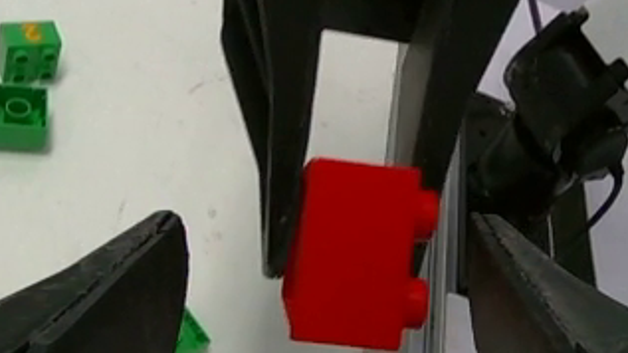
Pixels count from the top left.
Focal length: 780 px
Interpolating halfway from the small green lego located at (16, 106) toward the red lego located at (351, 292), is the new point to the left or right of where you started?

right

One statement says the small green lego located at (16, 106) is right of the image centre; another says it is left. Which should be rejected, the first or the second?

the first

